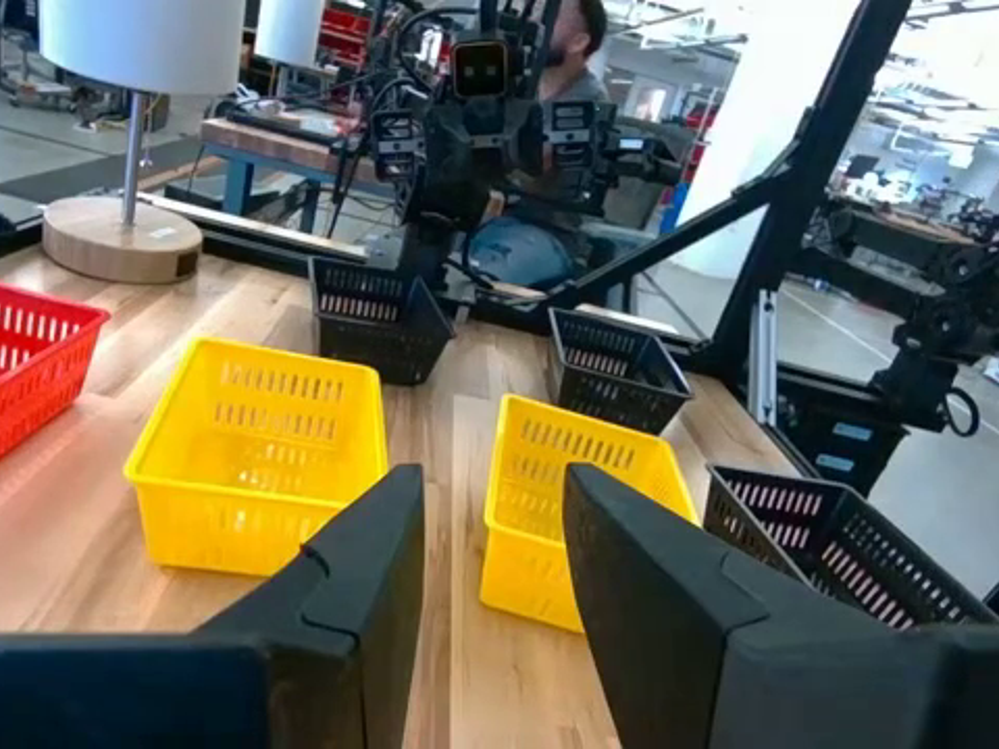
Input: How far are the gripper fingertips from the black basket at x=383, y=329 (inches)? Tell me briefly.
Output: It's 17.1 in.
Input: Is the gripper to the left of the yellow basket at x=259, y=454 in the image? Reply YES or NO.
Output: NO.
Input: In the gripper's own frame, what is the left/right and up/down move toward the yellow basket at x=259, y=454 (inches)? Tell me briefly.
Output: Shift 4.8 in to the left and 5.0 in down.
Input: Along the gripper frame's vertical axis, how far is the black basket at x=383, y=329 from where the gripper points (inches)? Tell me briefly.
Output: Shift 3.5 in down.
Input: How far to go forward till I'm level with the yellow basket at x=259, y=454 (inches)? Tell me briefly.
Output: Roughly 10.8 in.
